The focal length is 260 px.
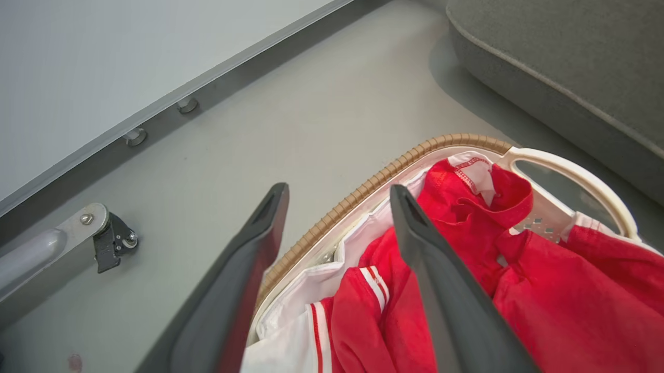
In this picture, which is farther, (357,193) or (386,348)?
(357,193)

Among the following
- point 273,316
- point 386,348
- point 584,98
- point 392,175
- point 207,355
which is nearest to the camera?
point 207,355

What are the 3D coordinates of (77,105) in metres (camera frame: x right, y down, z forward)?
(-0.338, -0.094, 0.315)

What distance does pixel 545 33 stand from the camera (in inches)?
10.62

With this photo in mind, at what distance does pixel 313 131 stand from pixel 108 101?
0.29 metres

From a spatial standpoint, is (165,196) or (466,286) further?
(165,196)

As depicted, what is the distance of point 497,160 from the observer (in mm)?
227

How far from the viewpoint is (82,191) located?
1.359 feet

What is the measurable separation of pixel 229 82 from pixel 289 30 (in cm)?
15.7

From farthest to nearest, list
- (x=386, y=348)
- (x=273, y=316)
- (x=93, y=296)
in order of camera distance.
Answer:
(x=93, y=296) → (x=273, y=316) → (x=386, y=348)

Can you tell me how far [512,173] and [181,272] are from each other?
40.6cm

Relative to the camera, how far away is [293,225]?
0.36m

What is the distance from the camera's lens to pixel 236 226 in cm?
36.4

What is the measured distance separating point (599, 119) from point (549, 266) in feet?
0.70

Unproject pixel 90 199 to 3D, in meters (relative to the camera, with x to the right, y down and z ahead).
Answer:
(-0.408, 0.038, 0.405)

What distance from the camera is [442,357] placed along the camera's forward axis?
6.0 centimetres

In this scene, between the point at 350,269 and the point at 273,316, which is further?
the point at 350,269

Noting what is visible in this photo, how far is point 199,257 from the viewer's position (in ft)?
1.14

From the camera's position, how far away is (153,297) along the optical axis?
0.33 metres

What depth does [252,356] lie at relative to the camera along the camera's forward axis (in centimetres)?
17.0

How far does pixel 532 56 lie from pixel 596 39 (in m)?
0.06

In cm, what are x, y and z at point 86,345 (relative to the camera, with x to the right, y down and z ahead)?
(-32.5, 22.3, 30.7)

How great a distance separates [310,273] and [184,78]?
363 millimetres
